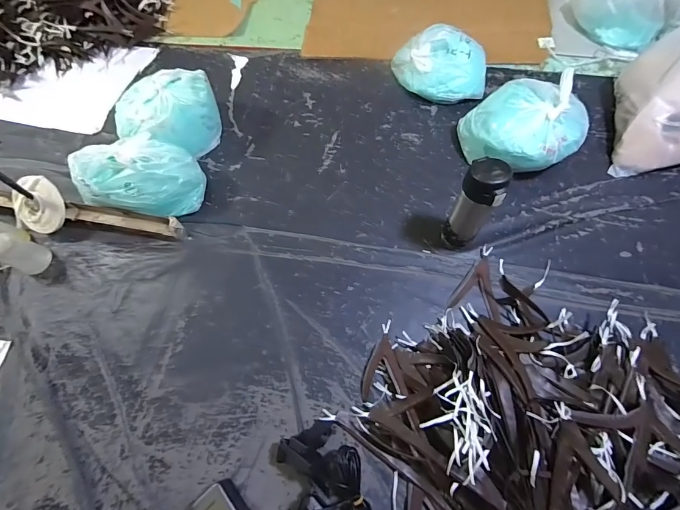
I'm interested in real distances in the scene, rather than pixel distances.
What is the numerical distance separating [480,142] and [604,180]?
0.296 m

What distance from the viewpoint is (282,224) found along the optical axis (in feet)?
2.560

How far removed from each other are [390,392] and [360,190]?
44.2 cm

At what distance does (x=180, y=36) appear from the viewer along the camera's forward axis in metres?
1.111

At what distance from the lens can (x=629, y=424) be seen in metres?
0.486

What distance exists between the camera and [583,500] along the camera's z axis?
0.495 meters

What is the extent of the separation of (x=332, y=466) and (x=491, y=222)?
1.879 ft

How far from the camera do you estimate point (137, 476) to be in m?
0.588

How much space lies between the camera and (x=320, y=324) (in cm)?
67.6

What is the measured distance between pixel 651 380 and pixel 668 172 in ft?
1.644

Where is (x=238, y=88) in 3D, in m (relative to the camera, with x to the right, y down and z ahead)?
(-0.292, -0.479, 0.989)

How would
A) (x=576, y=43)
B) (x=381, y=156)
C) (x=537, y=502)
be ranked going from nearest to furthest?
(x=537, y=502), (x=381, y=156), (x=576, y=43)

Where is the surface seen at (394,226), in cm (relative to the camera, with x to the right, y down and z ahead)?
(12.0, -6.4, 75.5)

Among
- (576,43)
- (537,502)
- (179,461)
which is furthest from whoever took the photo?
(576,43)

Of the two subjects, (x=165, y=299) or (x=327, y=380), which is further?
(x=165, y=299)

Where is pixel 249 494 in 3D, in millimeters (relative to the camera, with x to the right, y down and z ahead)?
(-148, 394, 566)

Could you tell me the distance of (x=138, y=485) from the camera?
57.3 cm

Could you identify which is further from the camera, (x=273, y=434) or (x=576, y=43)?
(x=576, y=43)

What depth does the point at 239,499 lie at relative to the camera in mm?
557

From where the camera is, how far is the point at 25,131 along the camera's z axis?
0.963 metres

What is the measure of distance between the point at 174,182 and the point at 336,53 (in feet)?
2.085

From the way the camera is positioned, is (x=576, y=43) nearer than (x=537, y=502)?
No

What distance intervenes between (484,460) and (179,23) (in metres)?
1.428
